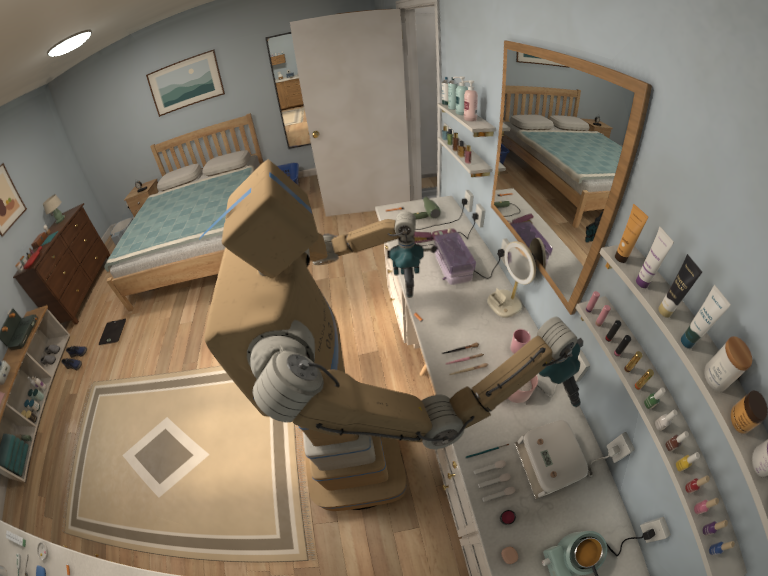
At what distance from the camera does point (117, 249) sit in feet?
8.523

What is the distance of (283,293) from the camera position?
0.627 meters

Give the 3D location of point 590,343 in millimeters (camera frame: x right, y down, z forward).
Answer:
(702, 189, 991)

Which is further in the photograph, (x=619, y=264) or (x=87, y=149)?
(x=87, y=149)

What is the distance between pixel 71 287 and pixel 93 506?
97.22 inches

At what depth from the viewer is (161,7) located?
6.025 feet

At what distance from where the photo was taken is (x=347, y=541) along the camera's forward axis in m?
1.425

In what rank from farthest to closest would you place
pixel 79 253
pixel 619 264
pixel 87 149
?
pixel 87 149 > pixel 79 253 > pixel 619 264

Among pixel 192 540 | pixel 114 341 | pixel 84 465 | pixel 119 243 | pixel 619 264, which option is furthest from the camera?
pixel 119 243

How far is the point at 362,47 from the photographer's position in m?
2.334

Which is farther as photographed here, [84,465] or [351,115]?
[351,115]

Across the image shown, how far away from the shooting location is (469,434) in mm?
1067

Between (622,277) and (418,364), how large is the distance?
1.661 meters

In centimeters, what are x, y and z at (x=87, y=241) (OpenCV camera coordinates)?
(-365.3, -57.3, 300.2)

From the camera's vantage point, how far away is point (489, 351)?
1.300 metres

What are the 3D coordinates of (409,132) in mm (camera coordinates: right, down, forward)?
(243, -1483, 2982)

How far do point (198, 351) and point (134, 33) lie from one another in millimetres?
3799

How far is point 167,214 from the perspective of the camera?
116.37 inches

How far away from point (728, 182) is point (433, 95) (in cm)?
344.2

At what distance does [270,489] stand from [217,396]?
31.24 inches

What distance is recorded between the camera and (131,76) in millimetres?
2736

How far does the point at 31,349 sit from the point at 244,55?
4.099m

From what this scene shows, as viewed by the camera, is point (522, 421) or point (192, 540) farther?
point (192, 540)
